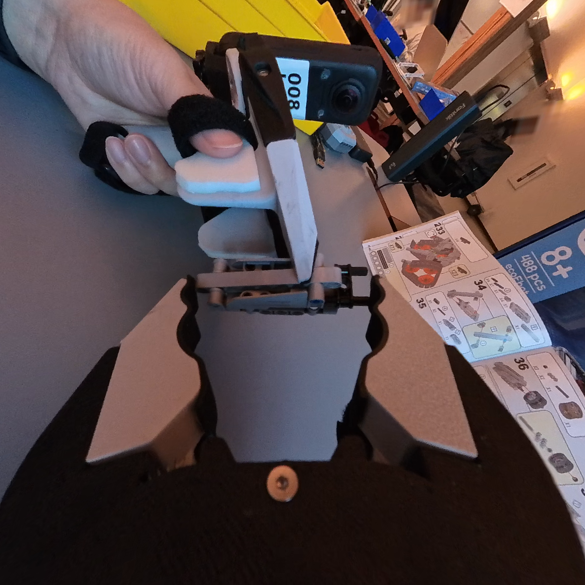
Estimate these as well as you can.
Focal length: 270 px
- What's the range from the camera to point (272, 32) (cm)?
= 29
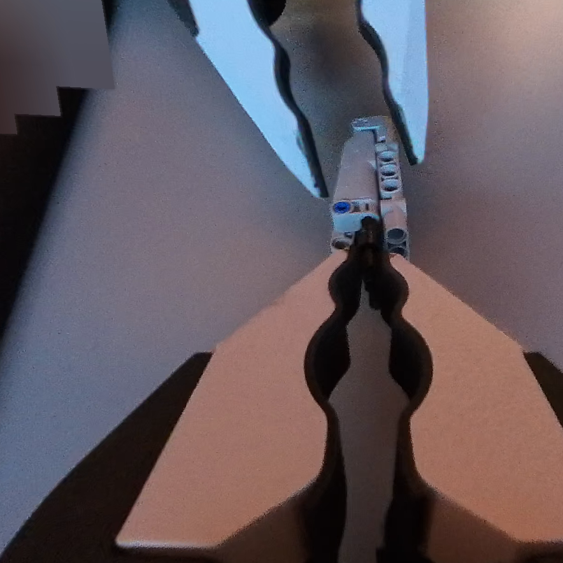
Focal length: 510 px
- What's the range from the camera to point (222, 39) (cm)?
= 18
